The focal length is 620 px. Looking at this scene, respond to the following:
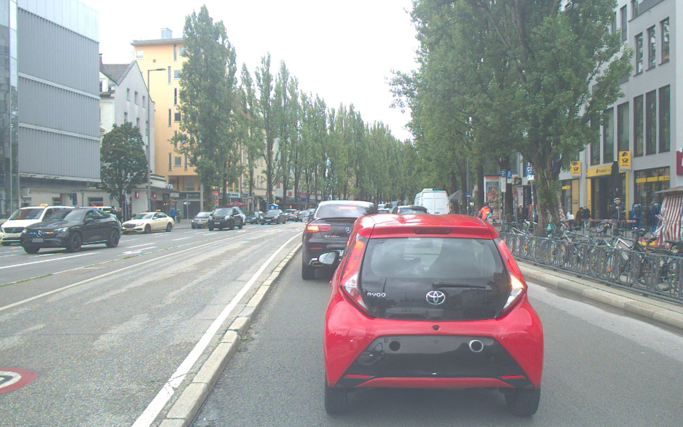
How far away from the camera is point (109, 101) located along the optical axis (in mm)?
75559

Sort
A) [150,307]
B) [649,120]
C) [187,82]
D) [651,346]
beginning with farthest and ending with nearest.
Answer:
[187,82], [649,120], [150,307], [651,346]

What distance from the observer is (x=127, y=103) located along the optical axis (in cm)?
7903

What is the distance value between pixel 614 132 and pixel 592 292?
110 feet

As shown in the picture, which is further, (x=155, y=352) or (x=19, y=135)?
(x=19, y=135)

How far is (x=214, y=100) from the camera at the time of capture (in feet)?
247

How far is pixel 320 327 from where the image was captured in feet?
26.1

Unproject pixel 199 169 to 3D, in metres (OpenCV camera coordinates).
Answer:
(-17.35, -5.05, 75.95)

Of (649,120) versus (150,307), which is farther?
(649,120)

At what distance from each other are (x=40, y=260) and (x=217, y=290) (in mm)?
11924

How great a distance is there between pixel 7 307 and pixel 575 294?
9581mm

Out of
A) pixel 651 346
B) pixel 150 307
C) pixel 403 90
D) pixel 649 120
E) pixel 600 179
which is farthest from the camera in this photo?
pixel 600 179

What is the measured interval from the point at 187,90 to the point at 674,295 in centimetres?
7030

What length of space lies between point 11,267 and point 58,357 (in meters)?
12.7

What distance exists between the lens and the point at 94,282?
38.6 ft

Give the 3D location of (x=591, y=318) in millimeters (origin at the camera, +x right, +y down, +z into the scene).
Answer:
(3558, 1420, 8709)

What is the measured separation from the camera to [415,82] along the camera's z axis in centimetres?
3188

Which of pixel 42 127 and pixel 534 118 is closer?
pixel 534 118

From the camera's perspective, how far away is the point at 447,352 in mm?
4367

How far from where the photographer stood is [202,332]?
712 cm

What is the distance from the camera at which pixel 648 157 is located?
118 ft

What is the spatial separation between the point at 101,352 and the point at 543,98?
2475 centimetres

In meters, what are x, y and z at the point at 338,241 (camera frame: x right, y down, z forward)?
(-0.05, 0.53, 12.22)
